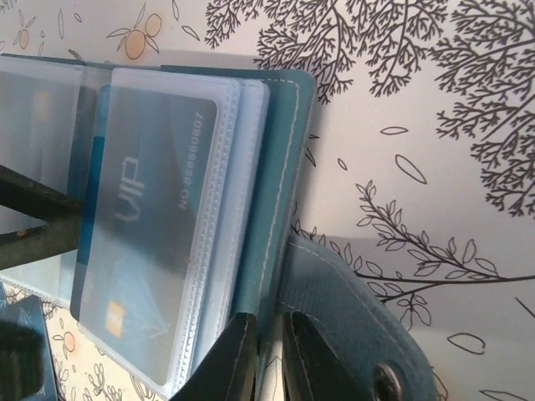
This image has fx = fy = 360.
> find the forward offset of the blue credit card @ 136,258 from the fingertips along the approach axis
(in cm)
2.1cm
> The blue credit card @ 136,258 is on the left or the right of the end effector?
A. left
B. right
A.
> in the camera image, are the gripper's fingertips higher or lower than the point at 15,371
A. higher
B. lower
A.
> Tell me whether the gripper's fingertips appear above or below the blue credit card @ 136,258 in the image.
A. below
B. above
A.
